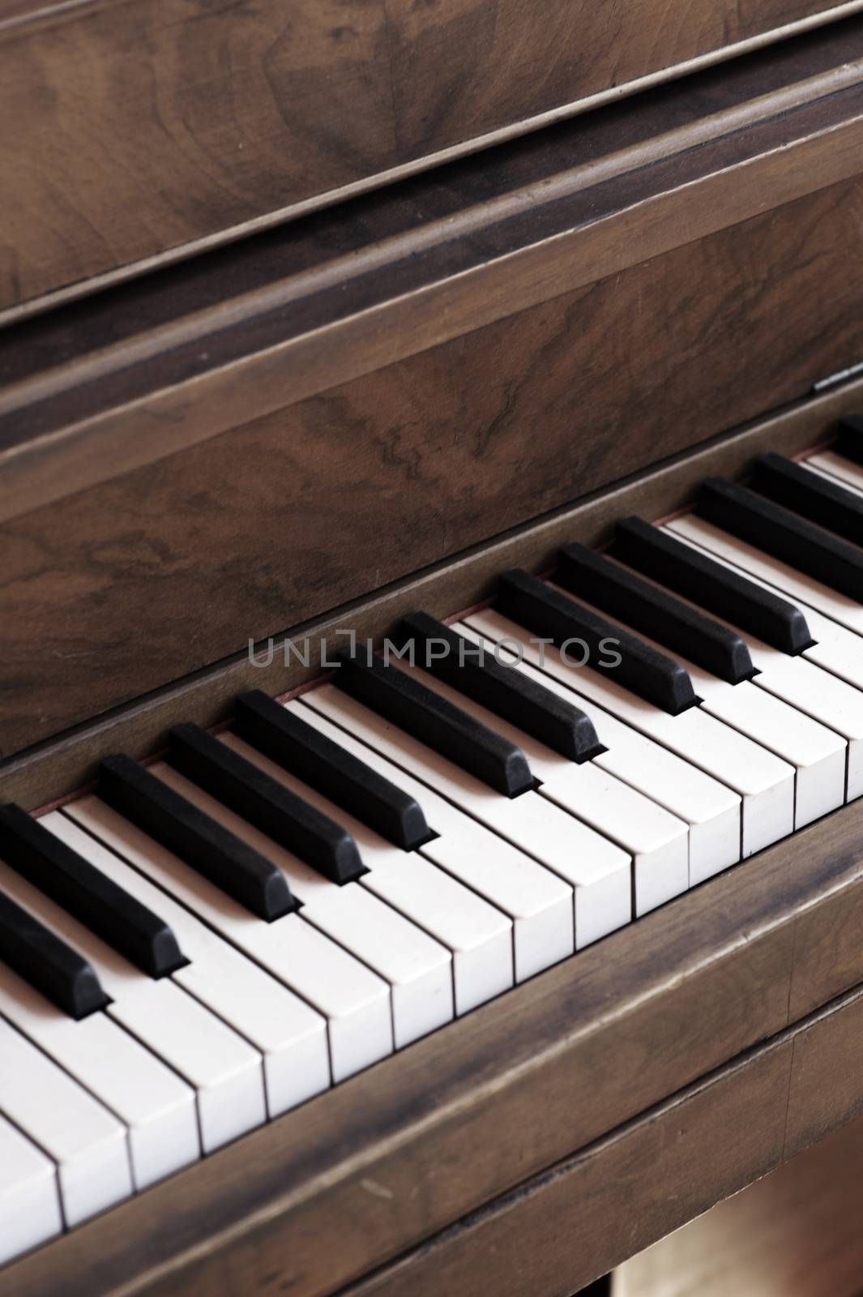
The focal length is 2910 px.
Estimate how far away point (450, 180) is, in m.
0.968
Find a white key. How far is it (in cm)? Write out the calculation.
Pixel: (506, 817)
Edges: (319, 687), (630, 905)
Apparent size = √((630 - 319)² + (905 - 687)²) = 380 px
True size ≈ 12.2 cm
Depth = focal length · true size / apparent size = 2910 · 12.2 / 380 = 93.4 cm
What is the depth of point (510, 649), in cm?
102.1
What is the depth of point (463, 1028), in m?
0.895
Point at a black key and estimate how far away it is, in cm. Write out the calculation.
Pixel: (501, 687)
Edges: (403, 622), (600, 752)
Apparent size = √((600 - 403)² + (752 - 622)²) = 236 px
True size ≈ 8.0 cm
Depth = focal length · true size / apparent size = 2910 · 8.0 / 236 = 98.6 cm
